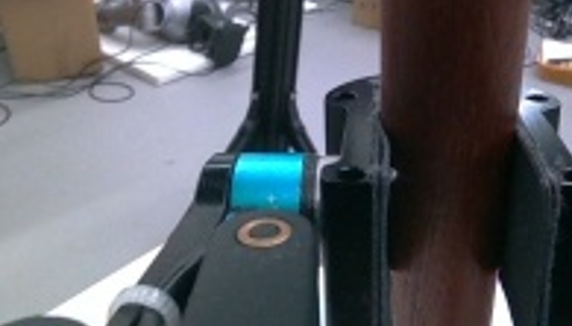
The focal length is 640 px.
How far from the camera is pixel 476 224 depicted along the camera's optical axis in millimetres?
92

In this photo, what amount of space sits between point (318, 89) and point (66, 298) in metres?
1.283

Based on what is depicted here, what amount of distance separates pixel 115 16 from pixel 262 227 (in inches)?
104.26

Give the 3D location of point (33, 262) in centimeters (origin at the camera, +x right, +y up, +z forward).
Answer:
(-55.4, -21.8, 154.0)

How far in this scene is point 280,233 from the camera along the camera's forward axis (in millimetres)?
73

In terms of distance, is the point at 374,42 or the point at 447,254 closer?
the point at 447,254

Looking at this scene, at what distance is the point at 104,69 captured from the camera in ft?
7.802

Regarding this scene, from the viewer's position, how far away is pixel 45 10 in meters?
2.167

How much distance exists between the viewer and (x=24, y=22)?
2164 mm

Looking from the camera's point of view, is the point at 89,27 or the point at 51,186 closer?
the point at 51,186

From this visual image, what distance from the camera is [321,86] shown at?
2.484 metres

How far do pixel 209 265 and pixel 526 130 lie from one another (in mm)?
48

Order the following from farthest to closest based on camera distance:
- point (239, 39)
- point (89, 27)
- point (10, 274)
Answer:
1. point (239, 39)
2. point (89, 27)
3. point (10, 274)

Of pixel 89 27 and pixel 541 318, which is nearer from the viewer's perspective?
pixel 541 318

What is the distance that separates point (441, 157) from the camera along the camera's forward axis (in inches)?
3.44

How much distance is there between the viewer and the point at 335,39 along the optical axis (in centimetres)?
293.1

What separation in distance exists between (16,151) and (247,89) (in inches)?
31.27

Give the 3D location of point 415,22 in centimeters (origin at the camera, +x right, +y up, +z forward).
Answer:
(1.7, 1.8, 8.1)

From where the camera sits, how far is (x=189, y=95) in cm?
229.3

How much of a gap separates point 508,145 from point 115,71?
2413mm

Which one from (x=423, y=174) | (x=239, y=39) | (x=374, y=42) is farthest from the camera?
(x=374, y=42)

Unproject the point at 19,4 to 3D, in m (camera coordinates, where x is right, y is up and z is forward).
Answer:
(-0.842, 0.510, 2.124)
